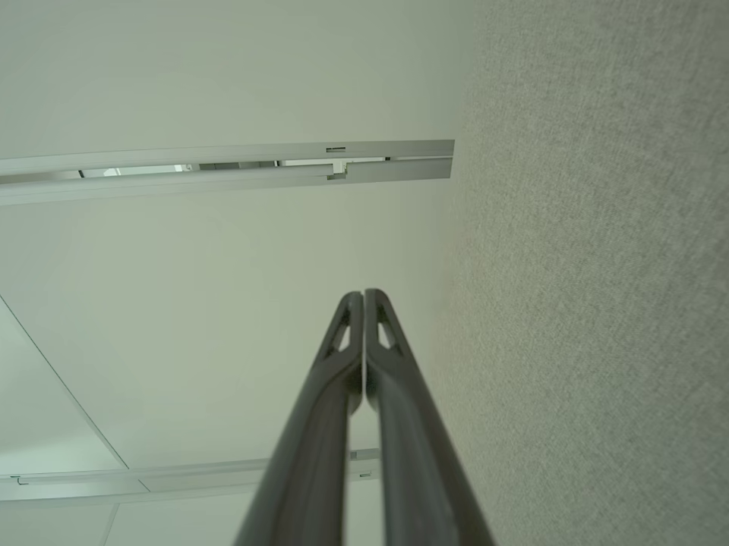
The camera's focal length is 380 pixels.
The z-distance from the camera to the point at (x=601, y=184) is 172 mm.
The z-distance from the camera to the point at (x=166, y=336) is 896 mm.
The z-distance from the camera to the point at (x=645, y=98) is 145 mm.
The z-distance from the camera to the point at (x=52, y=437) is 1076 mm.
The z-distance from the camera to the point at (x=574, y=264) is 195 mm.
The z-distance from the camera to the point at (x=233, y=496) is 1249 mm.
